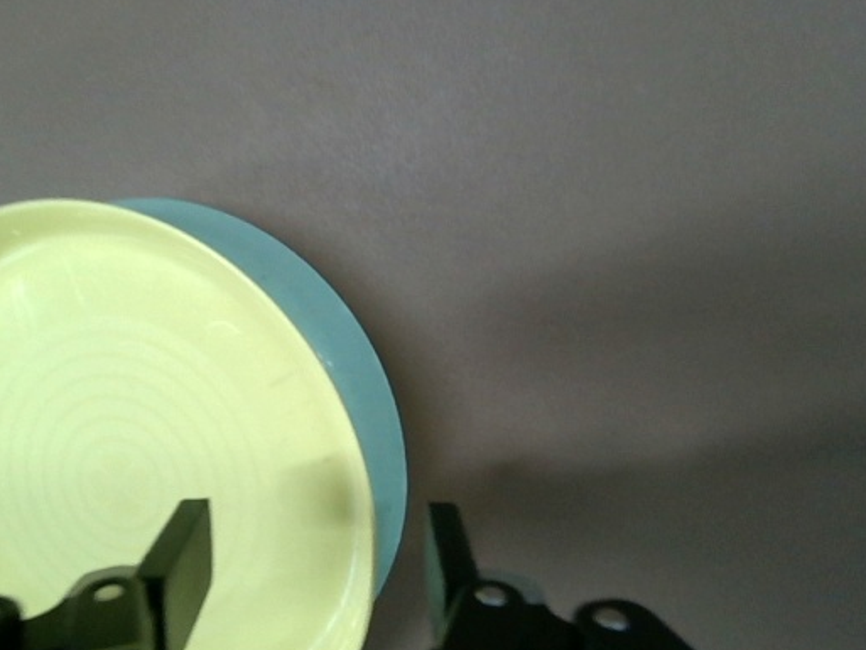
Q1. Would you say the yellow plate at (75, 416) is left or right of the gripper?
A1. left

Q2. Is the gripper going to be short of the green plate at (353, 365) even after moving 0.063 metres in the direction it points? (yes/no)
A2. No.

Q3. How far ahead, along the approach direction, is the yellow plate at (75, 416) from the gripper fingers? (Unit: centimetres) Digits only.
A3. 6.3

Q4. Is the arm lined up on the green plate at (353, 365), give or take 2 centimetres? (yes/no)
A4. No.

